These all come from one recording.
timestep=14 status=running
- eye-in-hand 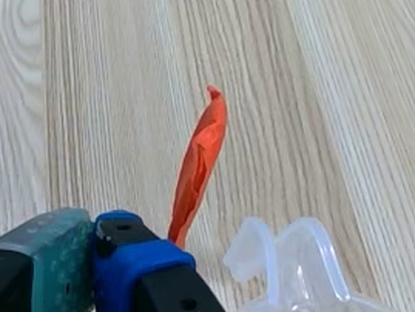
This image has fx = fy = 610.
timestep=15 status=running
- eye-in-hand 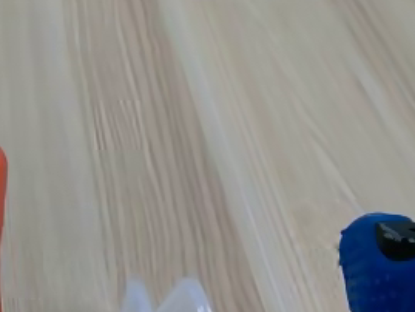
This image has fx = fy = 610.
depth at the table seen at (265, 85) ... 45 cm.
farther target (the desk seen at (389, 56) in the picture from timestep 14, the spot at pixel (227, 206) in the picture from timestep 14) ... The desk seen at (389, 56) in the picture from timestep 14.
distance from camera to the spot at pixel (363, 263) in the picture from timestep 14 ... 32 cm.
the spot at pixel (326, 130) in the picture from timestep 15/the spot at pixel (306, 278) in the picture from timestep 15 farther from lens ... The spot at pixel (326, 130) in the picture from timestep 15.
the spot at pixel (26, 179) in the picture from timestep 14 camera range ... 32 cm.
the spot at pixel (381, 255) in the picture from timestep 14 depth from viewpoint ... 33 cm.
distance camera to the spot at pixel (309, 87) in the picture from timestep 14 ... 39 cm.
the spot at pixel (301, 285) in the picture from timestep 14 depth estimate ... 22 cm.
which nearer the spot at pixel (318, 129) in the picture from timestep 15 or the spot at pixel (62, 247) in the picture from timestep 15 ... The spot at pixel (62, 247) in the picture from timestep 15.
